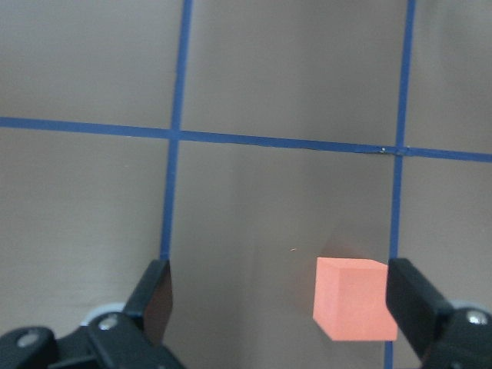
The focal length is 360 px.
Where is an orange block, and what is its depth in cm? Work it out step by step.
Pixel: (350, 311)
Opposite edges: (355, 259), (355, 340)
Span in the image = 340 − 259 = 81 px
Actual span ≈ 7.5 cm
Depth = focal length × actual span / span in the image = 360 × 7.5 / 81 = 33.3 cm
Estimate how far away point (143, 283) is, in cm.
12.4
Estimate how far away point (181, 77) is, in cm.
36.2
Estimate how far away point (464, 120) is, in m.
0.402
